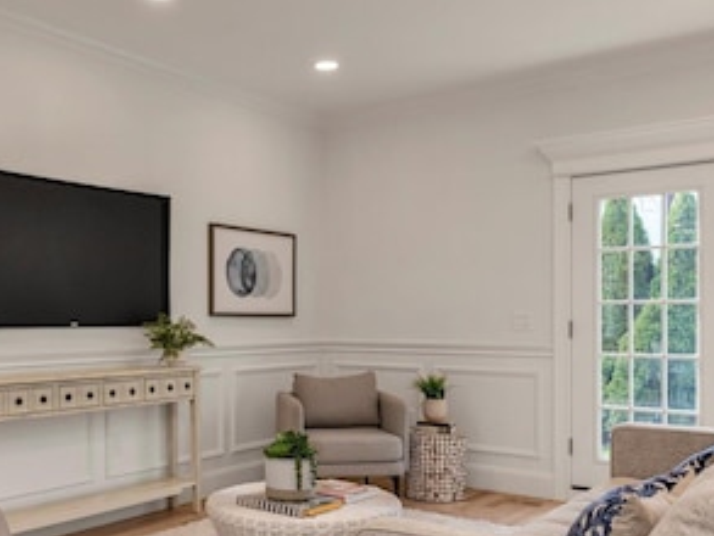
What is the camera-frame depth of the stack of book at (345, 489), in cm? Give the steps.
Opposite edges: (315, 491), (382, 491)
True size across the line of sight: about 28.3 cm
Size in the image = 382 - 315 = 67 px
Focal length: about 820 px
Distance from the camera = focal length * true size / size in the image = 820 * 28.3 / 67 = 346.4 cm
